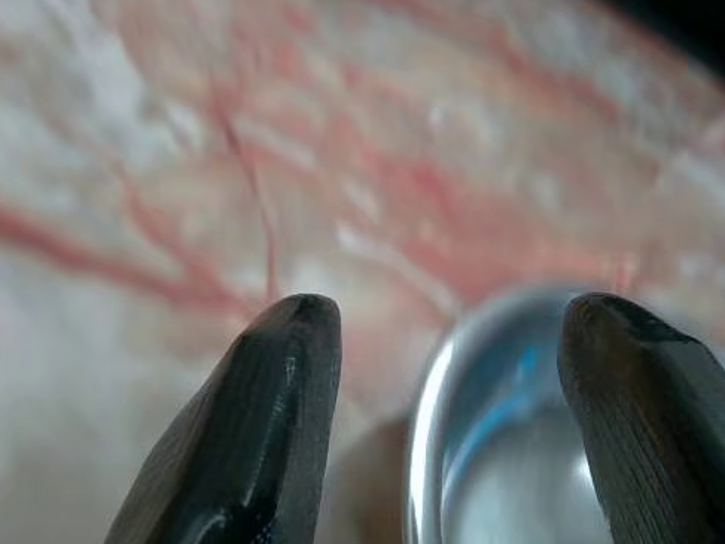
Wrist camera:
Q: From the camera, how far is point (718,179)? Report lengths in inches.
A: Maybe 19.2 inches.
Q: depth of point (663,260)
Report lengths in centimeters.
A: Close to 33.6 centimeters.
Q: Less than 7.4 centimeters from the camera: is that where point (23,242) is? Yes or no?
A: no
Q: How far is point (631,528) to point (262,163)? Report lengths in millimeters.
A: I'd say 197 millimeters.
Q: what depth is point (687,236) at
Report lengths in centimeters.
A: 37.6 centimeters or so.
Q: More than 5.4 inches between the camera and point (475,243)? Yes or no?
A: yes
